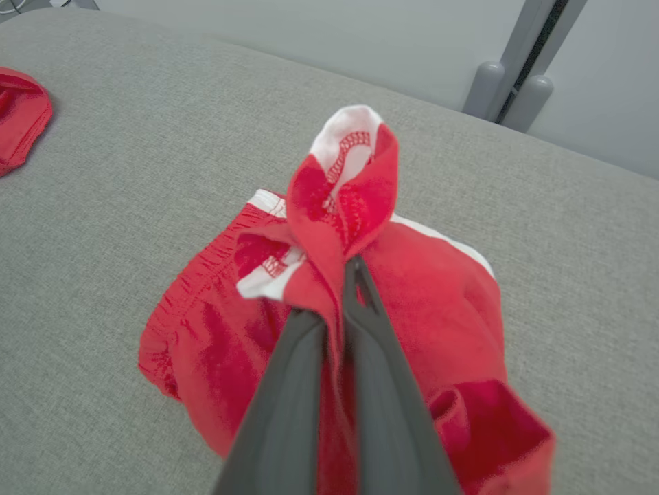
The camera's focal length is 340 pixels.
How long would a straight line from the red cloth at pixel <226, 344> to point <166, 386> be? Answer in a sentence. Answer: Going straight from the red cloth at pixel <226, 344> to point <166, 386> covers 0.058 m.
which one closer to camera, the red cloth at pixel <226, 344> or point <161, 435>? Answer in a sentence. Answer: Measured from the camera, the closer of the red cloth at pixel <226, 344> and point <161, 435> is the red cloth at pixel <226, 344>.
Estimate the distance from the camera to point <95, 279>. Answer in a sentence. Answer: The z-distance from the camera to point <95, 279> is 0.222 m.
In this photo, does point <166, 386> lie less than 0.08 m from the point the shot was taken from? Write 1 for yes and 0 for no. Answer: 0
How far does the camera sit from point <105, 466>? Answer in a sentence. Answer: The distance from the camera to point <105, 466> is 0.178 m.
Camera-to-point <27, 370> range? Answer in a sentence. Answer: Point <27, 370> lies at roughly 0.201 m from the camera.
